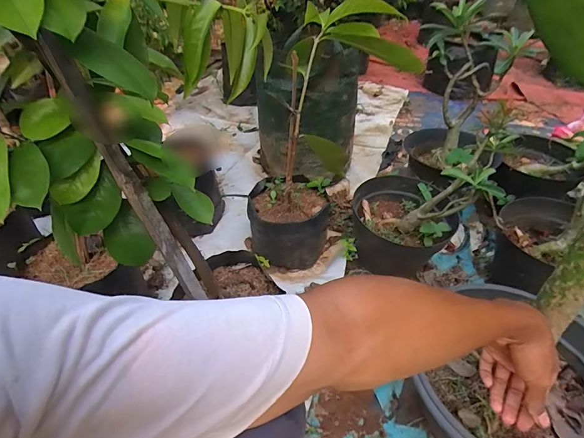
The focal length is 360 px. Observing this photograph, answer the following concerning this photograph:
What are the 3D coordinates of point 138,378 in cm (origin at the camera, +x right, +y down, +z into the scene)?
(-7.4, 7.7, 17.2)

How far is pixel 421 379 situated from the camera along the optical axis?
18.53 inches

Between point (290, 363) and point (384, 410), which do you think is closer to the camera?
point (290, 363)

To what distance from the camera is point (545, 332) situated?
0.384 meters

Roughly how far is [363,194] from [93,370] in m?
0.735

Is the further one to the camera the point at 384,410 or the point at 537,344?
the point at 384,410

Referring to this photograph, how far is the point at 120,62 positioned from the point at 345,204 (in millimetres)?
860

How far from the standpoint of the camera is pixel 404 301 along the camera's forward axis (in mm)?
275

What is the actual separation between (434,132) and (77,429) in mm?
956

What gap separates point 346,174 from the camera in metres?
1.163

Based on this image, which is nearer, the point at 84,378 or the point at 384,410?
the point at 84,378

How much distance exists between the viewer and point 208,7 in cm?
40.6

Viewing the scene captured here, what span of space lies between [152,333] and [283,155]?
89.2 centimetres

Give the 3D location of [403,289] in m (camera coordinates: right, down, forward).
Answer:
(0.087, 0.055, 0.282)

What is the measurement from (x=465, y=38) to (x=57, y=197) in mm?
781

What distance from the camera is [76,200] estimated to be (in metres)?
0.301

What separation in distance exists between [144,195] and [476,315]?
317 millimetres

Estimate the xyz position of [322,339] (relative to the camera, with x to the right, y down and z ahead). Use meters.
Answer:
(0.019, 0.076, 0.227)

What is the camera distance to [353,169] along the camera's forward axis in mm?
1174

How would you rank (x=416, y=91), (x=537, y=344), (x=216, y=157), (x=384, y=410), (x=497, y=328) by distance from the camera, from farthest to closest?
(x=416, y=91) > (x=216, y=157) > (x=384, y=410) > (x=537, y=344) > (x=497, y=328)

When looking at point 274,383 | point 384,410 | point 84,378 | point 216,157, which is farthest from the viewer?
point 216,157

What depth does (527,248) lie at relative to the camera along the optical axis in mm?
759

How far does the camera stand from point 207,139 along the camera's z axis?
1289 mm
